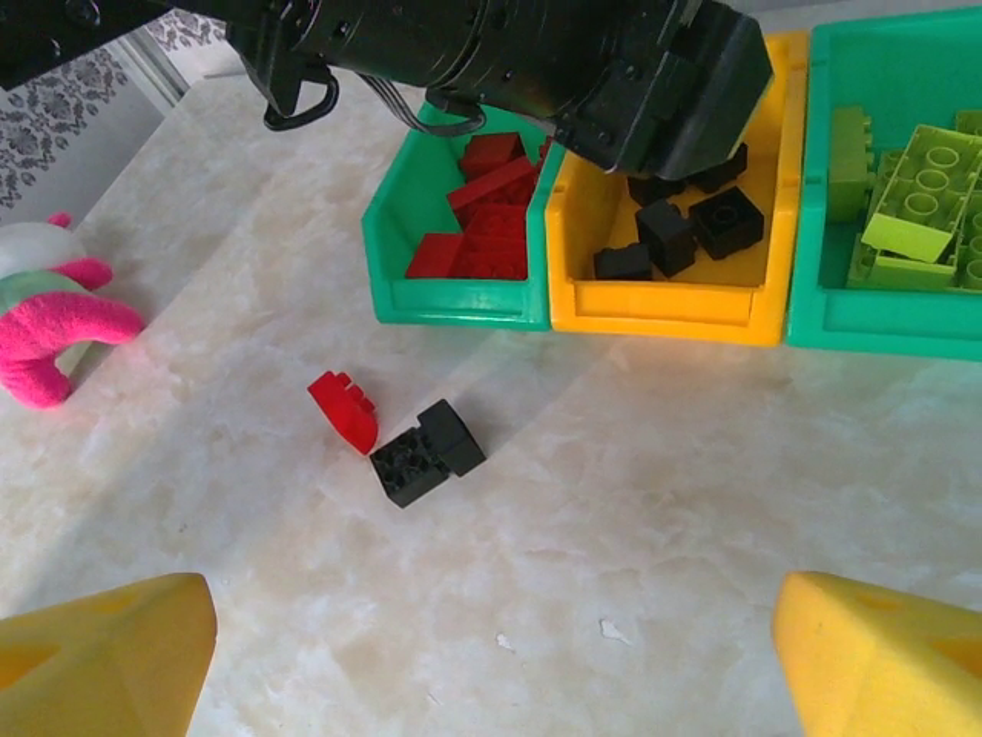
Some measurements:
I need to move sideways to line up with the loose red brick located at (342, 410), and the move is 0.088 metres to the left.
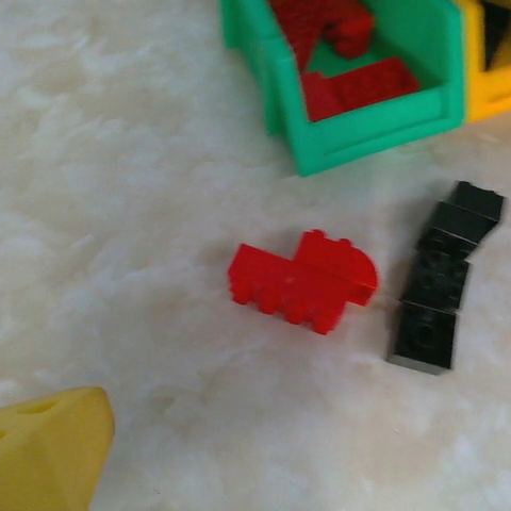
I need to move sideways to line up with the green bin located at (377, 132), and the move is 0.035 metres to the right.
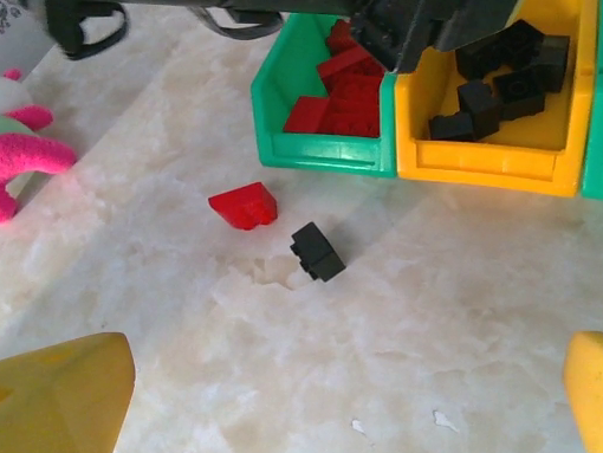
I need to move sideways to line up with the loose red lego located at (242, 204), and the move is 0.082 metres to the left.
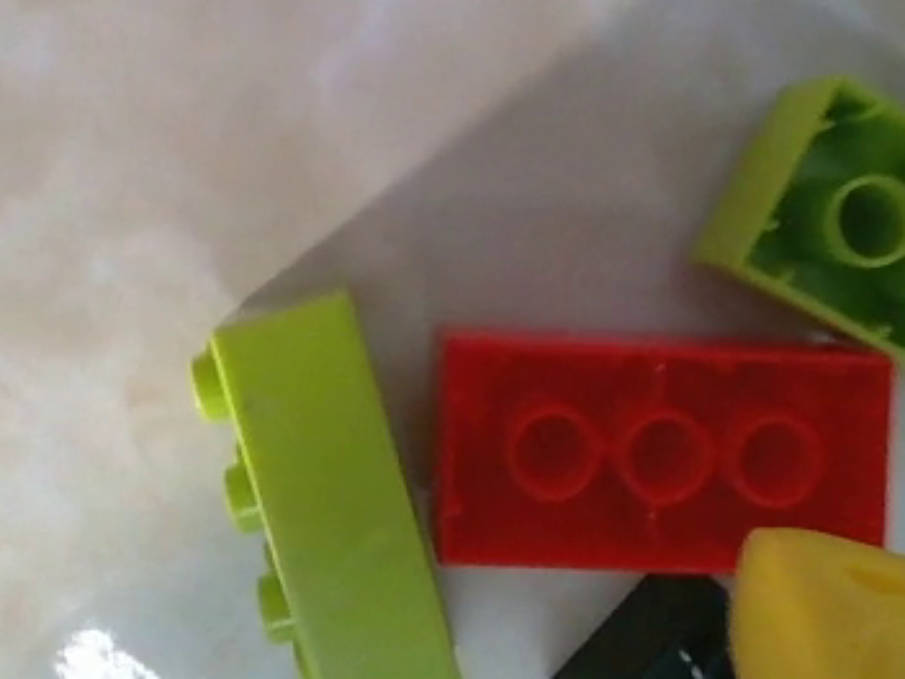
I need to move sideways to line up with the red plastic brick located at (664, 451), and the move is 0.044 metres to the right.
